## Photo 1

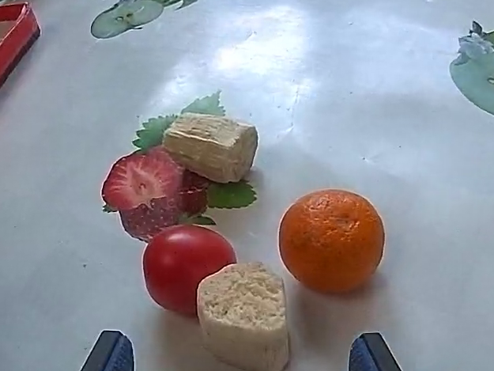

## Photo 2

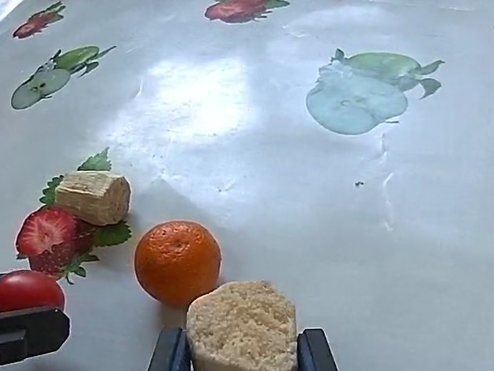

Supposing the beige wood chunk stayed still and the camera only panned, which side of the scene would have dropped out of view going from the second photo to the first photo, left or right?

Right

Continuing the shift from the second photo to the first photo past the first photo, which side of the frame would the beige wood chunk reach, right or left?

Right

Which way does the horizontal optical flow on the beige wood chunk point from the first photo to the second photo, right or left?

Left

